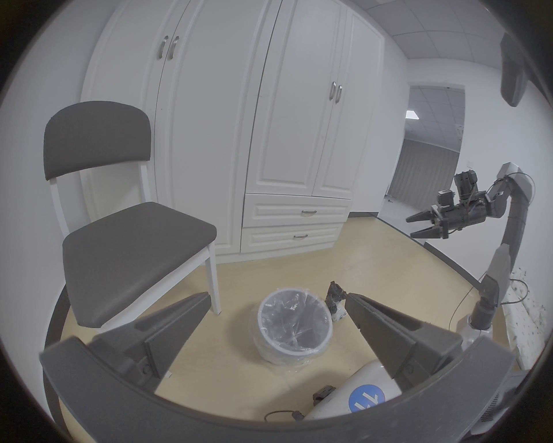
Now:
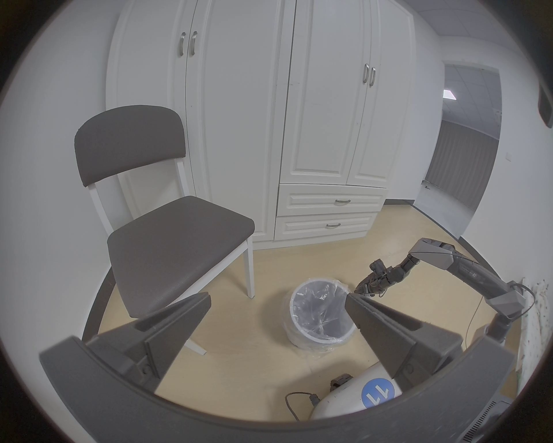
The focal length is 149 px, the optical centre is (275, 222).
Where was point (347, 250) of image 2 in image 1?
[315, 261]
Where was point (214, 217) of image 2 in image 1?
[174, 222]
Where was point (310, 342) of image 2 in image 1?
[284, 356]
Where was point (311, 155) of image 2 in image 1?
[277, 166]
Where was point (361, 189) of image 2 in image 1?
[326, 200]
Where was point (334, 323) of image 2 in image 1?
[308, 334]
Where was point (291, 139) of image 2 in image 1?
[258, 149]
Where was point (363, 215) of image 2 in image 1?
[329, 226]
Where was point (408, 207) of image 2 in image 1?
[372, 219]
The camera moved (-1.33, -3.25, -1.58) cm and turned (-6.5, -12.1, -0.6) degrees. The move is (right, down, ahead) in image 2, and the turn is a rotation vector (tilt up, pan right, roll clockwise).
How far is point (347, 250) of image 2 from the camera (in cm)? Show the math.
Same point in image 1: (315, 261)
Lens distortion: small
Corrected for the turn = (315, 261) rotated by (6.5, 12.1, 0.6) degrees = (350, 246)
Shift in y = 246 − 250 = -4 px, too small to triangulate
Estimated depth ≈ 100.1 cm
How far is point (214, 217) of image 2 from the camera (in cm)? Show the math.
Same point in image 1: (174, 222)
Lens distortion: too large to triangulate
Estimated depth ≈ 44.3 cm
